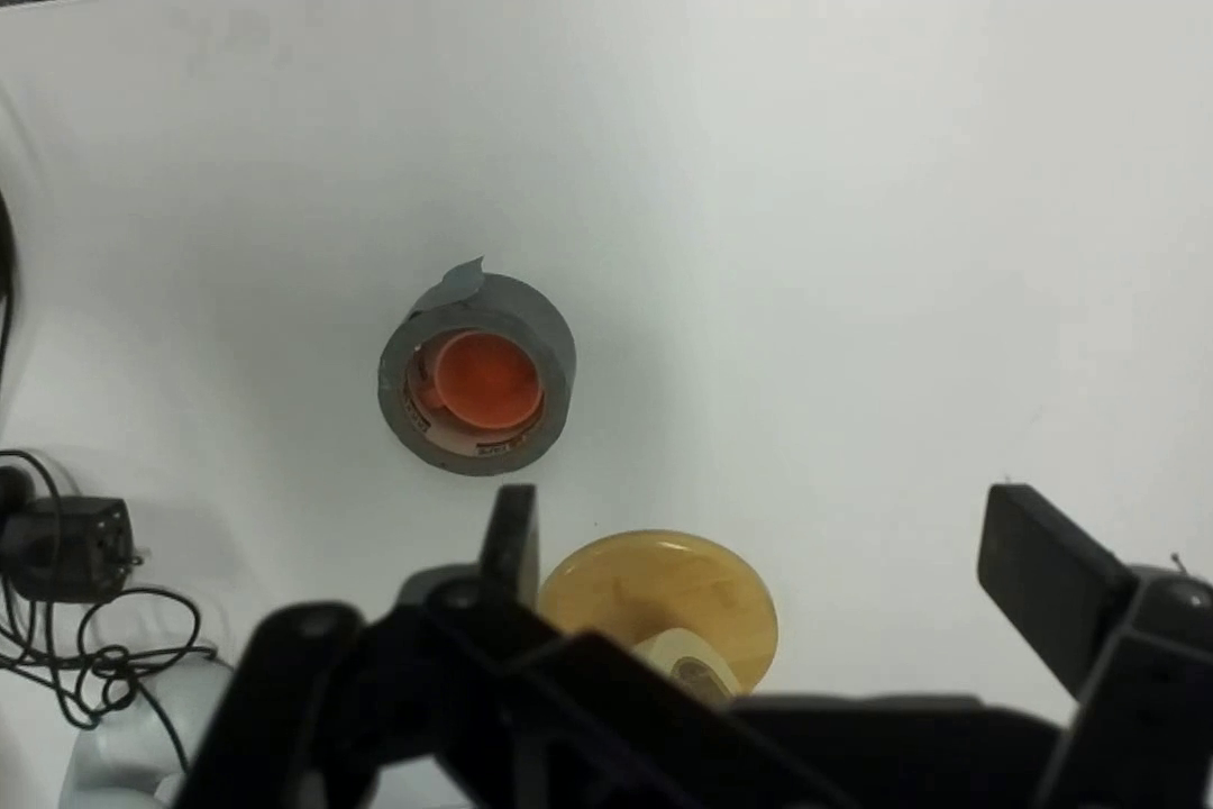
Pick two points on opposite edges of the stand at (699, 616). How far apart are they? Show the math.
Physical span ≈ 15.4 cm
Endpoints: (572, 553), (775, 654)
Apparent span = √((775 - 572)² + (654 - 553)²) = 227 px
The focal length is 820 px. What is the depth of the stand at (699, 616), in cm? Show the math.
Depth = focal length × physical span / apparent span = 820 × 15.4 / 227 = 55.6 cm
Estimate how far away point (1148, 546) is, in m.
0.508
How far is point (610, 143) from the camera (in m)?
0.419
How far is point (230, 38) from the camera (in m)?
0.411
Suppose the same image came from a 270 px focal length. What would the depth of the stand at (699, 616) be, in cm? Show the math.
Depth = focal length × physical span / apparent span = 270 × 15.4 / 227 = 18.3 cm
